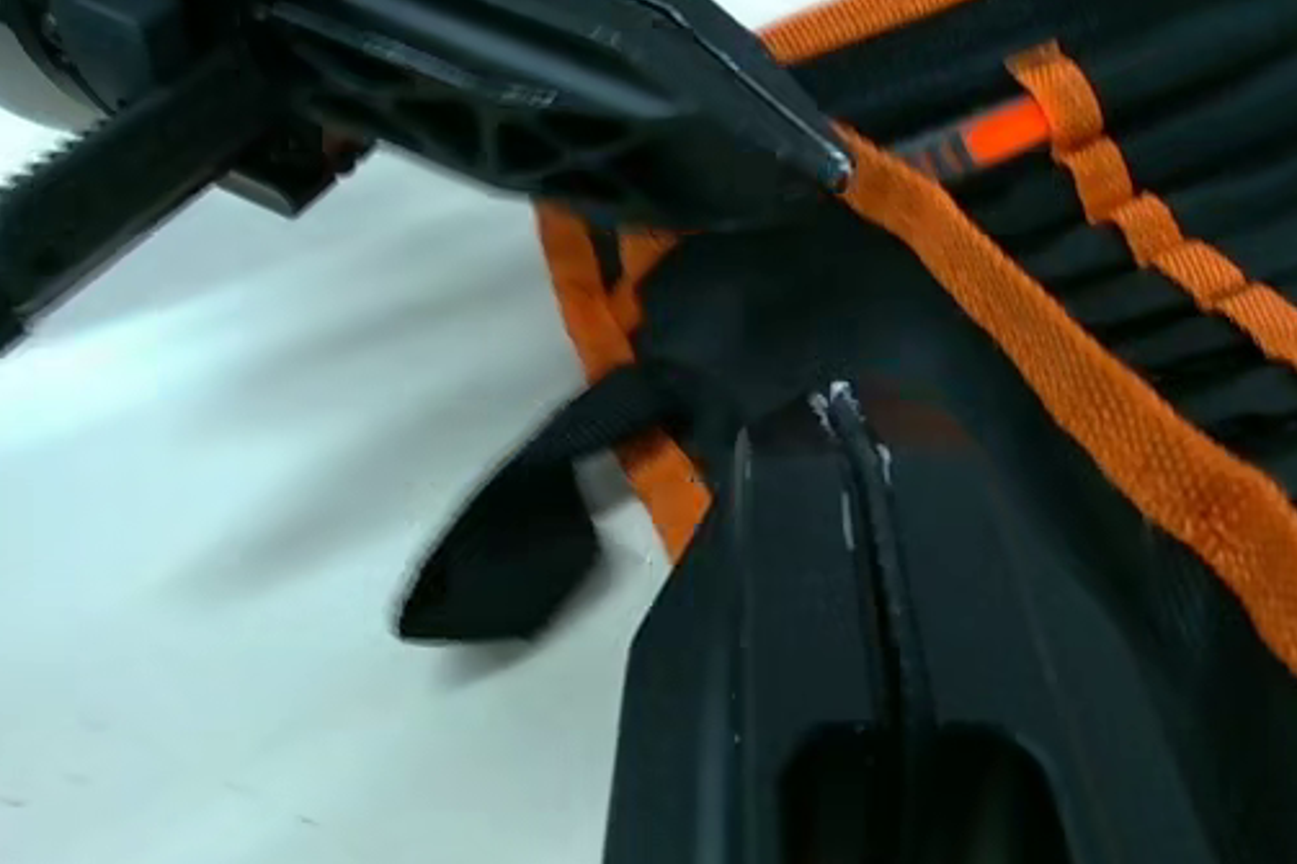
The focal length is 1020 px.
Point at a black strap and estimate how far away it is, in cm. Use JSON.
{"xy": [519, 550], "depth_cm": 14.2}
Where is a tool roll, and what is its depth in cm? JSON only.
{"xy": [1231, 313], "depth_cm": 15.5}
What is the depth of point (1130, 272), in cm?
16.8
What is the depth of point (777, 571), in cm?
6.5
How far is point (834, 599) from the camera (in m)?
0.063
